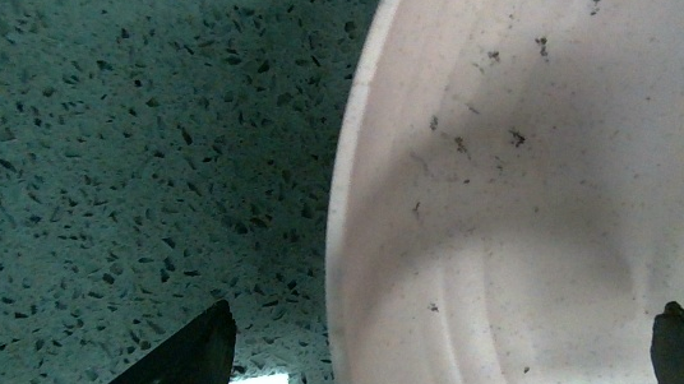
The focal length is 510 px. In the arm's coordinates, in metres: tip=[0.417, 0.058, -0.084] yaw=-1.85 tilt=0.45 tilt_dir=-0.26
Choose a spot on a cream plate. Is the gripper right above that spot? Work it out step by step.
Cream plate: at (572, 148)
Where the gripper would land: (441, 318)
Error right in the picture: about 0.027 m
Error up in the picture: about 0.035 m
Picture right, in the arm's axes = (cos(yaw), sin(yaw)) = (cos(-1.85), sin(-1.85)) = (-0.276, -0.961)
Picture up, in the arm's axes = (-sin(yaw), cos(yaw)) = (0.961, -0.276)
Move = error right * picture right + error up * picture up = 0.027 * (-0.276, -0.961) + 0.035 * (0.961, -0.276) = (0.026, -0.036) m
Goal = tip + move = (0.417, 0.058) + (0.026, -0.036) = (0.443, 0.022) m
Distance to move = sqrt(0.026^2 + (-0.036)^2) = 0.044 m
Lined up (within 0.02 m)? 0.044 >= 0.02, so no
